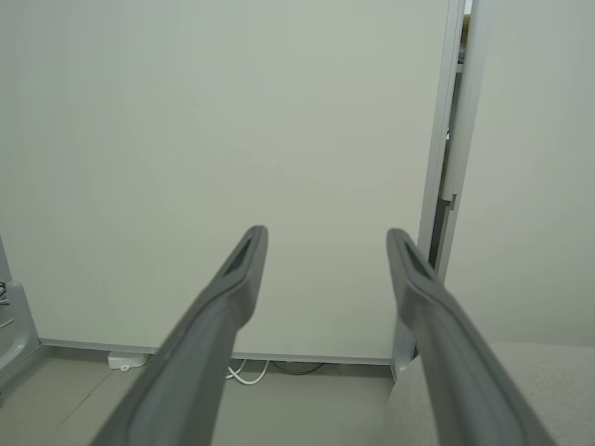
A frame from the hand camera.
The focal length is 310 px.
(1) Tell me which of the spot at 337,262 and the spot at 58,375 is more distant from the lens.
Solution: the spot at 58,375
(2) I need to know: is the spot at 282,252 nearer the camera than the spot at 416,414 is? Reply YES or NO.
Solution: NO
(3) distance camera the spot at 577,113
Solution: 0.508 m
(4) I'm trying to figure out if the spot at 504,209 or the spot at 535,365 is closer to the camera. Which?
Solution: the spot at 535,365
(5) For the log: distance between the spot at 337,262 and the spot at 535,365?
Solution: 0.399 m
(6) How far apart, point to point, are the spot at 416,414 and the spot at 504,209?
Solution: 0.460 m
